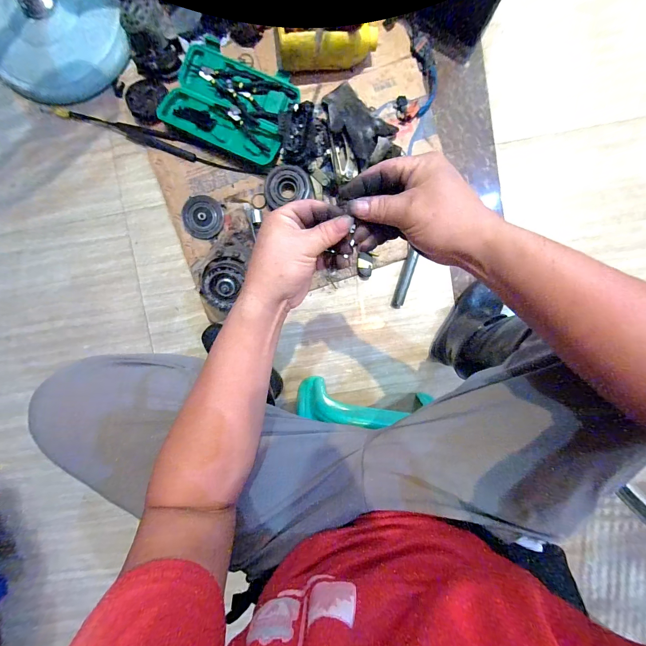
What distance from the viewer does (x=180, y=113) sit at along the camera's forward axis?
2.327ft

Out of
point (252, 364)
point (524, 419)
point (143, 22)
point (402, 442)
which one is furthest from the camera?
point (143, 22)

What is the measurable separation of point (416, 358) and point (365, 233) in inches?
21.59

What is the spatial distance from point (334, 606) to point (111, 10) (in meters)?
1.196

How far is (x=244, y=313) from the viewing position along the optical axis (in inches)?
10.36

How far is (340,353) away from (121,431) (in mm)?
516

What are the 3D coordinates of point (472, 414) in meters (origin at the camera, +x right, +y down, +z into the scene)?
(0.187, 0.114, 0.361)

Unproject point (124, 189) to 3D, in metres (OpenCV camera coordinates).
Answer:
(-0.526, -0.354, 0.764)

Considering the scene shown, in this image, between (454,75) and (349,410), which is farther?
(454,75)

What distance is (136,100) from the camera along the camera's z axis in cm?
73.4

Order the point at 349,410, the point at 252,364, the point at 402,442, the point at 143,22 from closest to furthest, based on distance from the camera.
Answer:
the point at 252,364
the point at 402,442
the point at 349,410
the point at 143,22

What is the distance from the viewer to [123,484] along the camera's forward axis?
0.998 feet

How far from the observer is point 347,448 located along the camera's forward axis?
41.0 centimetres

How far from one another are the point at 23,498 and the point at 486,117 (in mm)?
1575

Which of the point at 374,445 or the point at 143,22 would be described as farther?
the point at 143,22

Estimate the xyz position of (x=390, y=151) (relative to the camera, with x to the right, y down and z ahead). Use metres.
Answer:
(0.155, -0.396, 0.665)

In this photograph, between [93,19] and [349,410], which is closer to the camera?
[349,410]

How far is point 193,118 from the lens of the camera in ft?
2.332

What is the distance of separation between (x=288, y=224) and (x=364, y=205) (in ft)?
0.237

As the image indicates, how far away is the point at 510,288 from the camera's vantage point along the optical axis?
24.7cm

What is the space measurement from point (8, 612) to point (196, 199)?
1.248 meters

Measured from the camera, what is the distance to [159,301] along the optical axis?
76.4 centimetres

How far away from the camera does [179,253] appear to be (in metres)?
0.758
